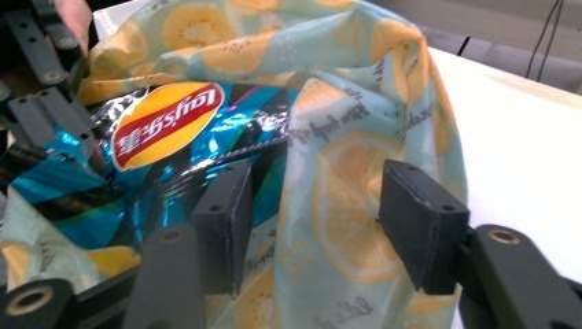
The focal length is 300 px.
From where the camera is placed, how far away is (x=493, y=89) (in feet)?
1.136

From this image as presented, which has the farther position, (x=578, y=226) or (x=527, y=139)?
(x=527, y=139)

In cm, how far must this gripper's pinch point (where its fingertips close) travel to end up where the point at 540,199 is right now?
23.2

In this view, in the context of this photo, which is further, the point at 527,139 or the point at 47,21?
the point at 527,139

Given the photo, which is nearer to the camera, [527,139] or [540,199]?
[540,199]

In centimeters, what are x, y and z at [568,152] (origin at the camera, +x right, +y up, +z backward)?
(25.3, 1.0, -26.9)

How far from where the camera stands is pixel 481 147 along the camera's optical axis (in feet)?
0.941

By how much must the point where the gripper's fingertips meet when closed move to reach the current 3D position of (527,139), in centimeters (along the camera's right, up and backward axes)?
(22.1, 3.1, -17.5)

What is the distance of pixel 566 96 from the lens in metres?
0.356

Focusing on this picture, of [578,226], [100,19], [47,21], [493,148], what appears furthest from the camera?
[100,19]

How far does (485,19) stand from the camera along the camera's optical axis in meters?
1.280

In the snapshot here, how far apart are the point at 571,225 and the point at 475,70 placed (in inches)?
10.44

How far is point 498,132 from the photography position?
0.297 metres

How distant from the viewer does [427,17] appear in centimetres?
146.1

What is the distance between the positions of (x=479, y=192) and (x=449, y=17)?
146.2 cm

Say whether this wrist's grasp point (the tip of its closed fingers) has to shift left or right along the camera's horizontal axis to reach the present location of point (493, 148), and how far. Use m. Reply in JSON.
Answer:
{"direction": "right", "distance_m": 0.185}

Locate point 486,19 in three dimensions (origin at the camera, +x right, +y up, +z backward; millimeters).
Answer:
(846, 624, -1277)

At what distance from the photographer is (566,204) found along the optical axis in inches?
9.21

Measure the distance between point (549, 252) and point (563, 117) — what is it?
173 millimetres

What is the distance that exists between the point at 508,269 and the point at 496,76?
0.445 meters

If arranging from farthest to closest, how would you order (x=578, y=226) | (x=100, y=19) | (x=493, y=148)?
1. (x=100, y=19)
2. (x=493, y=148)
3. (x=578, y=226)

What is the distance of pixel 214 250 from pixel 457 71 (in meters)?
0.413

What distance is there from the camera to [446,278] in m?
0.071

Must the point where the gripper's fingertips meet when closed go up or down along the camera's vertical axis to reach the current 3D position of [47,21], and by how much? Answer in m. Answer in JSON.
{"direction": "up", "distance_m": 0.088}

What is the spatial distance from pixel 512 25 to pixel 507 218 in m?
1.377

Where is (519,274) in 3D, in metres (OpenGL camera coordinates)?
(0.041, -0.020, -0.053)

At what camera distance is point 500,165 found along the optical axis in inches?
10.57
